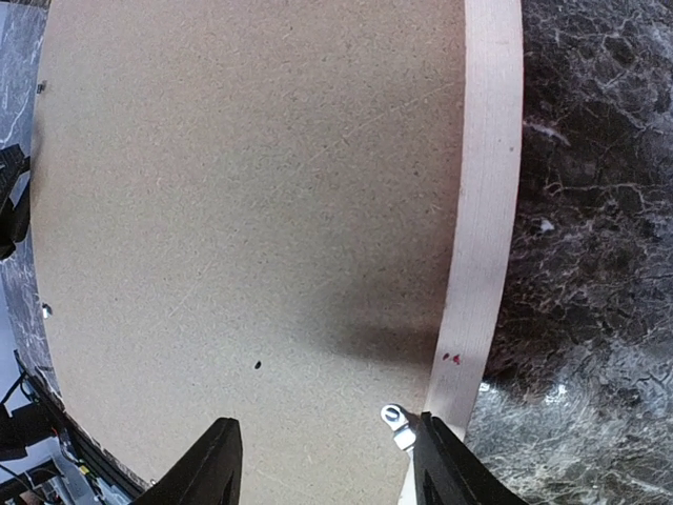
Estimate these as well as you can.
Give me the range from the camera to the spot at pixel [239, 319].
Around 13.8 cm.
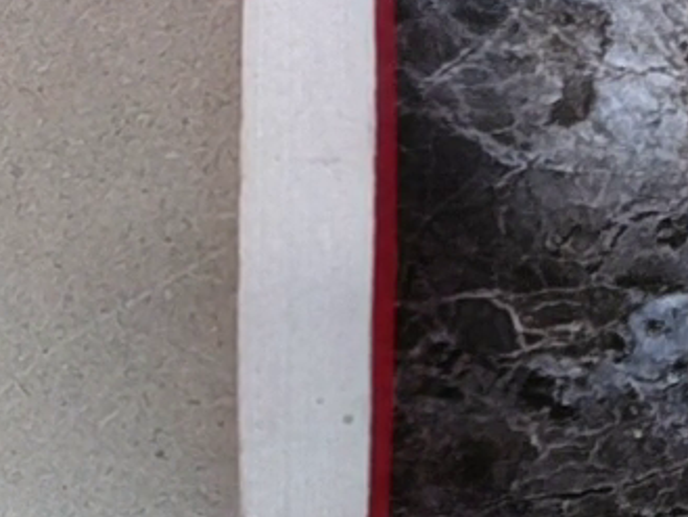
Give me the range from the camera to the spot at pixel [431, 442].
Around 9.5 cm.
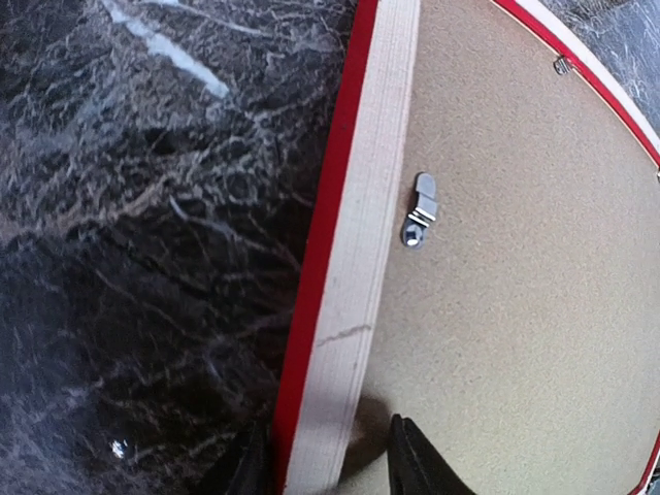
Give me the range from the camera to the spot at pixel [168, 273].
Around 8.8 cm.
